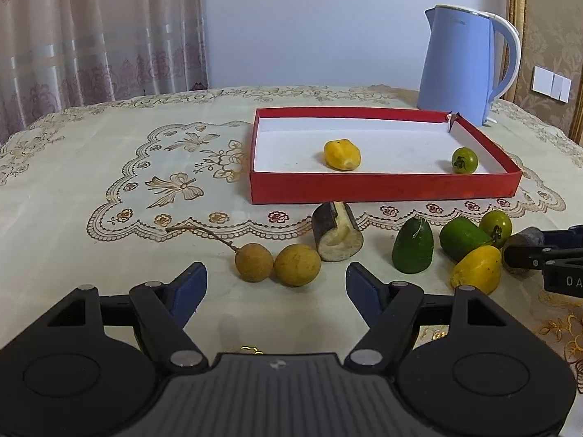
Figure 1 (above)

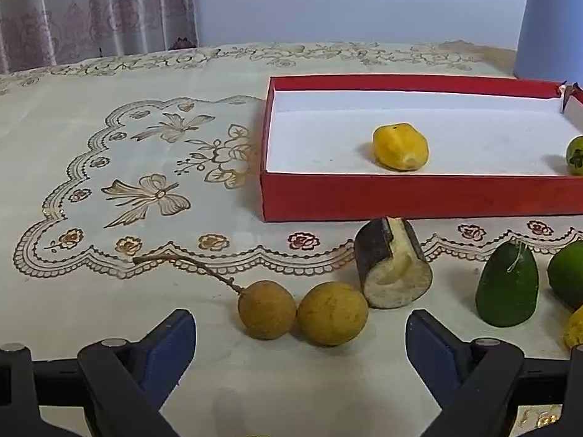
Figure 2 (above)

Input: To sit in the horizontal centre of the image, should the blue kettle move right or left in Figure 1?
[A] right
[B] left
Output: B
